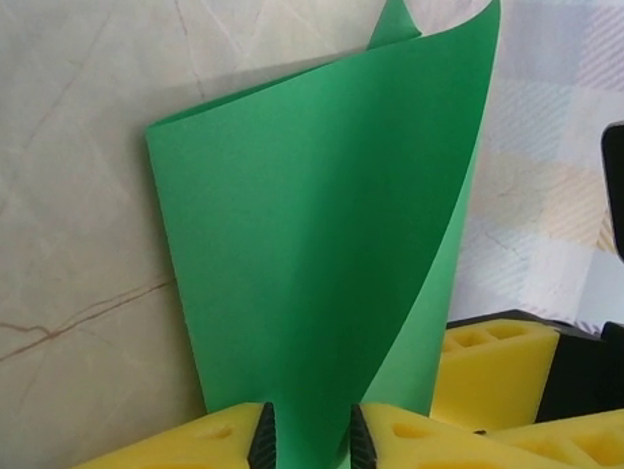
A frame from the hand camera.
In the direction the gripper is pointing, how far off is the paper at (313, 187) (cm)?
2.1
